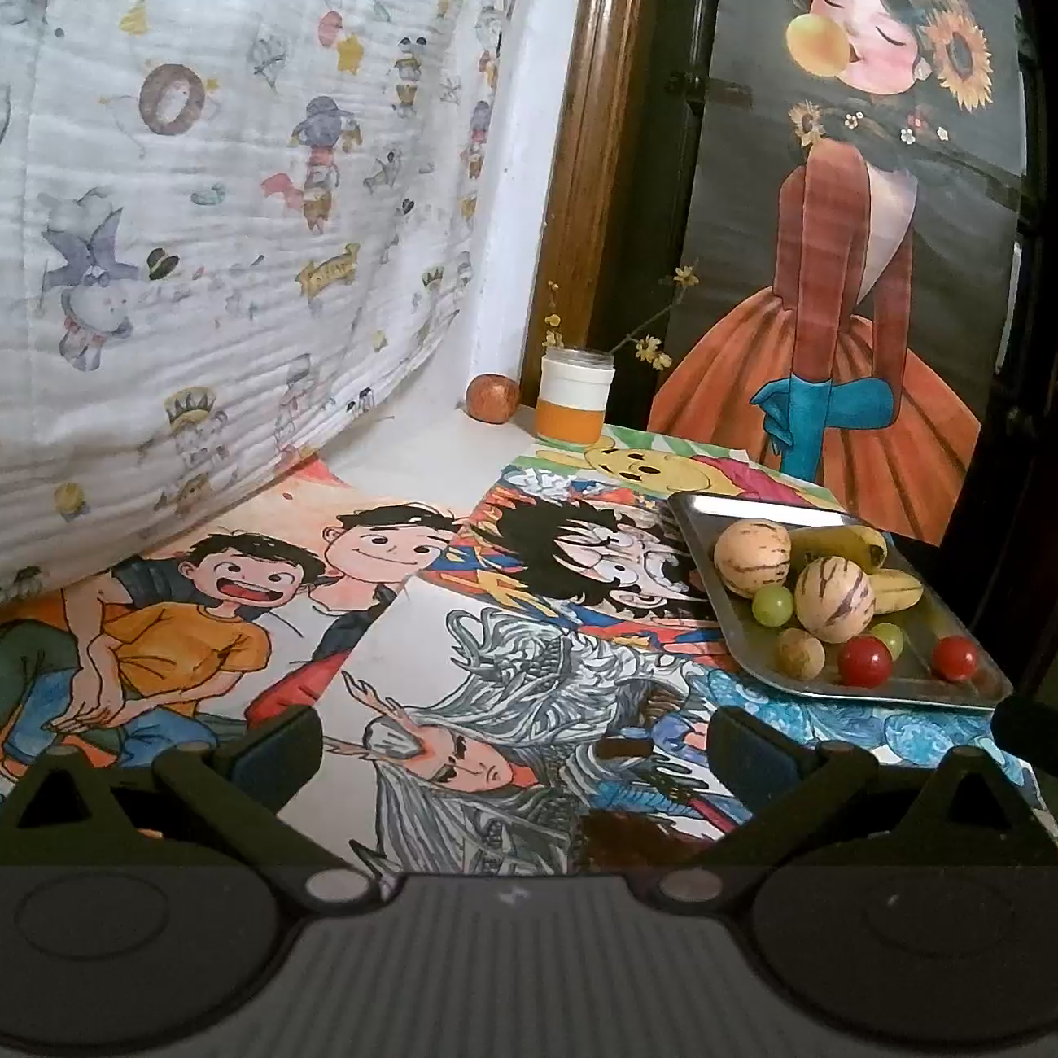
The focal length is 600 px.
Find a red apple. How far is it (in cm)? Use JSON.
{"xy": [492, 395], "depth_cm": 69.7}
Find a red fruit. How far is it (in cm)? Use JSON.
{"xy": [863, 659], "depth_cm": 28.1}
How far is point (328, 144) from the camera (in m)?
0.28
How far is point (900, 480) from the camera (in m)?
0.89
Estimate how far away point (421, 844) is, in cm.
16.8
